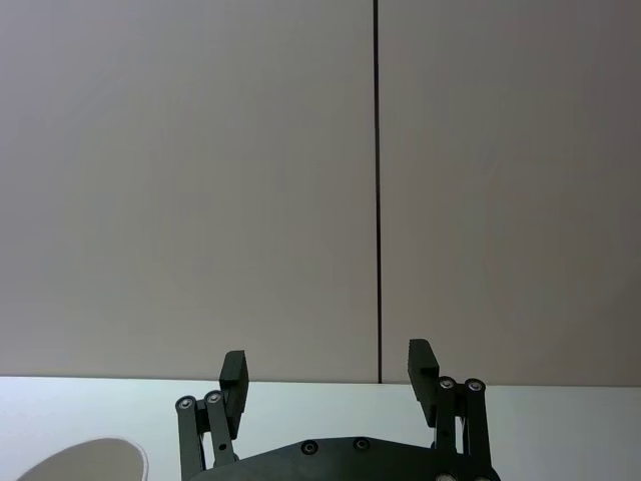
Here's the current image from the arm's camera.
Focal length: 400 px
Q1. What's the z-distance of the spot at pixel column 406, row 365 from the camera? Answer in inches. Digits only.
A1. 18.7

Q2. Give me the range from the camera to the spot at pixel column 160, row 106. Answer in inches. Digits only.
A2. 15.7

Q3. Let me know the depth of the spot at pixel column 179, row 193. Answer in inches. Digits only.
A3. 16.9

